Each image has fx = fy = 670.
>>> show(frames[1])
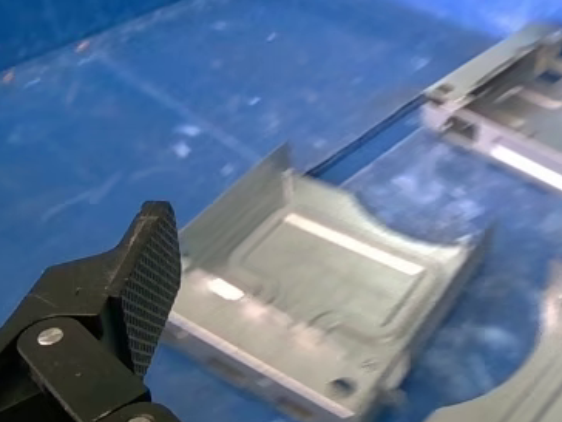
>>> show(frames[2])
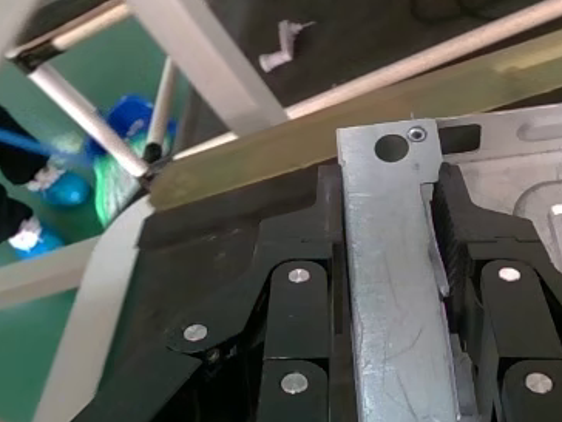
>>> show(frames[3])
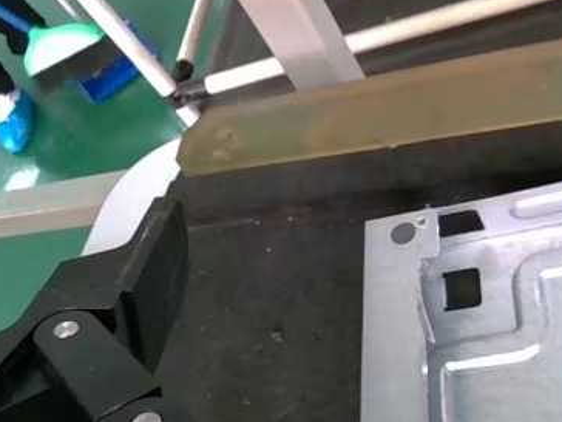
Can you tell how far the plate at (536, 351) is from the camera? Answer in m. Looks like 0.192m.
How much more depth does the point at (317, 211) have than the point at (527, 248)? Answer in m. Roughly 0.054m.
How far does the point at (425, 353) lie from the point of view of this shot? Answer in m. Its depth is about 0.203m.
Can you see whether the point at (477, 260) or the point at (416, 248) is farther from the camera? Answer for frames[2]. The point at (416, 248) is further.
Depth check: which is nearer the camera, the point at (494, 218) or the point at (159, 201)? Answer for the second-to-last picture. The point at (494, 218).
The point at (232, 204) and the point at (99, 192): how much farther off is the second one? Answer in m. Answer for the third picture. I'd say 0.237m.
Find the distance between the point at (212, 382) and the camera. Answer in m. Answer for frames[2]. It's roughly 0.107m from the lens.
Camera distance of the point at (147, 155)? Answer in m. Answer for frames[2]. The point at (147, 155) sits about 1.178m away.
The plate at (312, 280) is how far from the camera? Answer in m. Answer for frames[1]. I'd estimate 0.290m.
